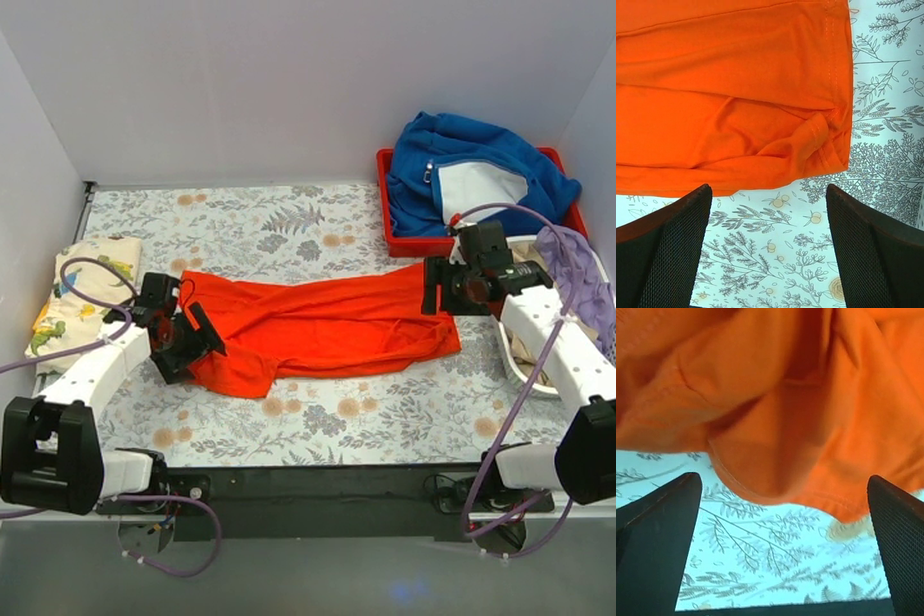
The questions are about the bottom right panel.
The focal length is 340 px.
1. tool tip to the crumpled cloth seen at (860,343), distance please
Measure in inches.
approx 2.6in
